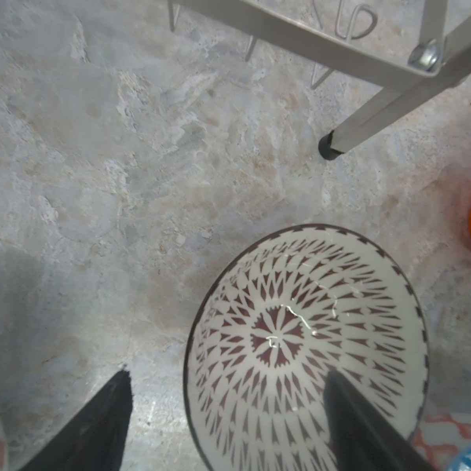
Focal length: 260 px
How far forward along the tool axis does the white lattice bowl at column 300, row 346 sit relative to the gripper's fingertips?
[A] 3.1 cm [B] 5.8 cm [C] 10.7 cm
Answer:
[B] 5.8 cm
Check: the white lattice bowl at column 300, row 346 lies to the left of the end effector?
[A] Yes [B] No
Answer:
[B] No
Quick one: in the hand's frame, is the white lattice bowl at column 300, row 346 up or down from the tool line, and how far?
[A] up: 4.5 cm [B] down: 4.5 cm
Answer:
[B] down: 4.5 cm
